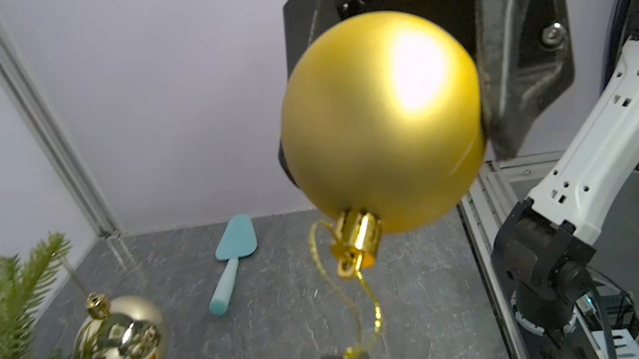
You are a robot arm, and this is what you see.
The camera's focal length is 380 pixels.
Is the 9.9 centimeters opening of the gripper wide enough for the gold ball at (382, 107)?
Yep

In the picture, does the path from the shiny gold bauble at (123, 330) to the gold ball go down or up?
Up

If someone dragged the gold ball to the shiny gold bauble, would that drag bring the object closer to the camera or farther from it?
Farther

